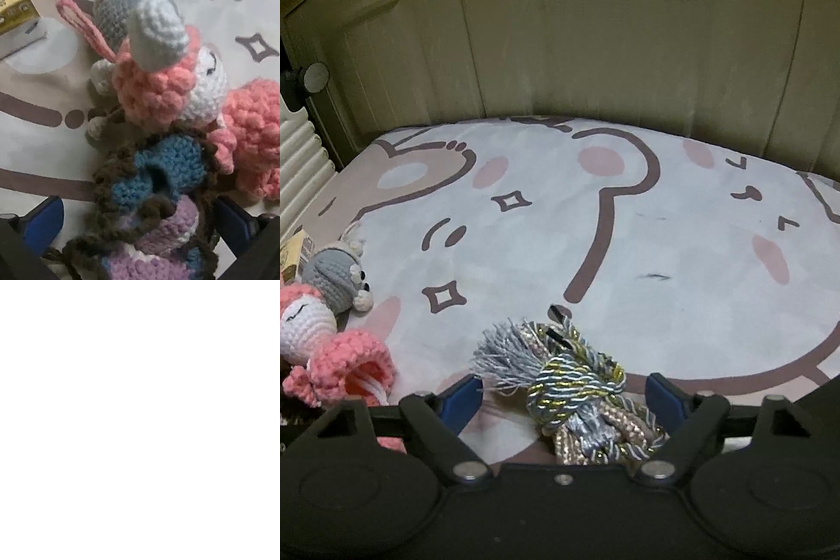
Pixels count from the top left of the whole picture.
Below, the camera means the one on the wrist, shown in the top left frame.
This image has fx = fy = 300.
Judging by depth only, is the surface at (58, 115) nearer to the viewer than the crochet doll @ (159, 212)?
a: No
b: Yes
a
Looking at this photo, would you say the surface at (59, 268) is nearer to the camera than the surface at (132, 207)?
a: No
b: Yes
a
what is distance of the surface at (47, 278) to the camera
a: 6.6 centimetres
b: 12.0 centimetres
c: 3.6 centimetres
d: 2.0 centimetres
a
8.2 centimetres — is the surface at (64, 235) closer than that to the camera?
a: No
b: Yes
a
Is the surface at (147, 55) less than 20 centimetres out from the lens?
a: Yes
b: No
a
I want to know how far the surface at (47, 278) is from the surface at (64, 235).
a: 8.8 centimetres
b: 12.7 centimetres
a
Say how far the surface at (132, 207) is from the surface at (147, 55).
a: 11.8 centimetres
b: 25.2 centimetres
c: 53.9 centimetres
d: 5.5 centimetres
d
The surface at (195, 101) closer than 20 centimetres to the lens?
a: Yes
b: No
a
